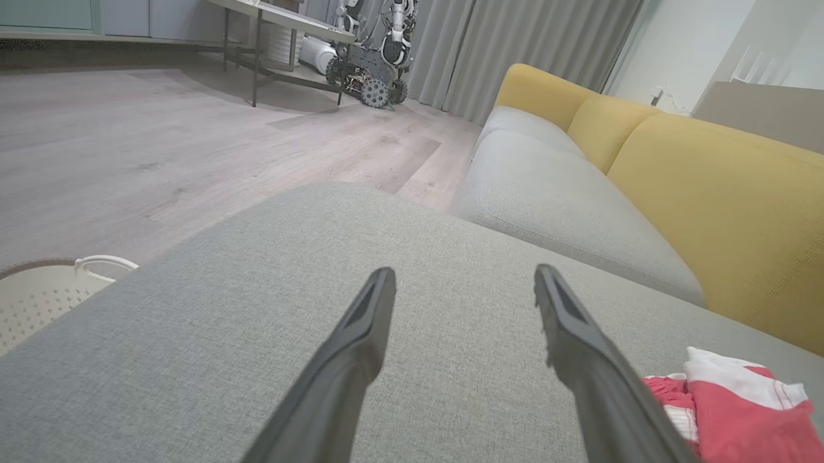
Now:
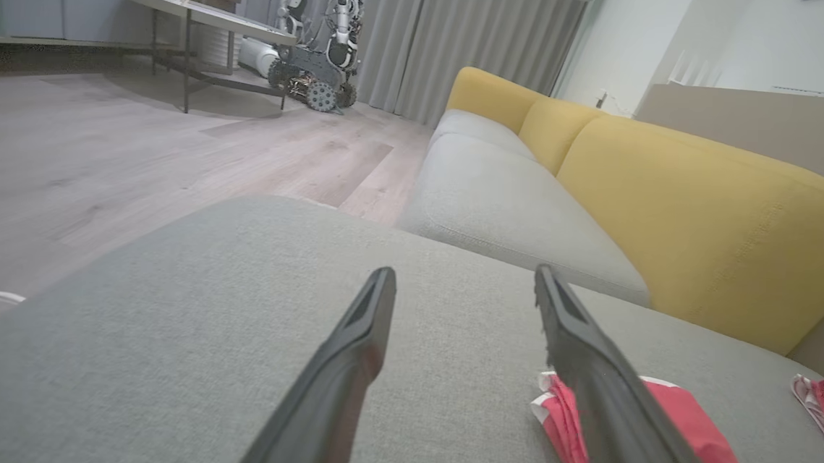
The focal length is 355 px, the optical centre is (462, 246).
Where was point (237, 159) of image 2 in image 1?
[300, 150]
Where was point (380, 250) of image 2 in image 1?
[446, 235]
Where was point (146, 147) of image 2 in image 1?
[220, 138]
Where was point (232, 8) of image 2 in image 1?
[296, 8]
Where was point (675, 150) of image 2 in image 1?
[737, 149]
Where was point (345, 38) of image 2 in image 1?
[399, 36]
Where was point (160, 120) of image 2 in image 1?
[232, 113]
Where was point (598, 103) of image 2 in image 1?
[653, 101]
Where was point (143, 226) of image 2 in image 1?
[220, 208]
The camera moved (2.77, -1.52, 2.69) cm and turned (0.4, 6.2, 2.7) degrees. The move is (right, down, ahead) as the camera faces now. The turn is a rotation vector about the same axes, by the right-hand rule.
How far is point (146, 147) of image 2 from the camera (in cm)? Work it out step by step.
Same point in image 1: (220, 138)
Lens distortion: too large to triangulate
Estimated depth: about 121.5 cm
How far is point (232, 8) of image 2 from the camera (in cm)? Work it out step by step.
Same point in image 1: (296, 8)
Lens distortion: too large to triangulate
Estimated depth: about 242.8 cm
